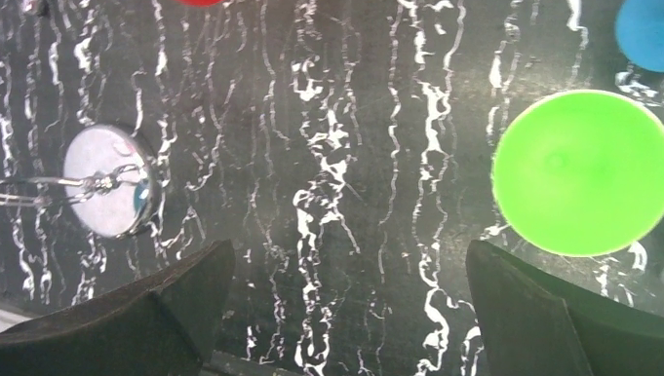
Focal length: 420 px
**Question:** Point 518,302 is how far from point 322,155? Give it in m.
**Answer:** 0.348 meters

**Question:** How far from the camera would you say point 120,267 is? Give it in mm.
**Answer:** 572 millimeters

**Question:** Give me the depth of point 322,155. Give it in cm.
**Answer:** 43.7 centimeters

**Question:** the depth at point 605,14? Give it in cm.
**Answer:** 32.5 centimeters

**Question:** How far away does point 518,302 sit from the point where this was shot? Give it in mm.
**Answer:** 100 millimeters

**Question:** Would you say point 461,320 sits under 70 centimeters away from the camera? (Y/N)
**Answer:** Y

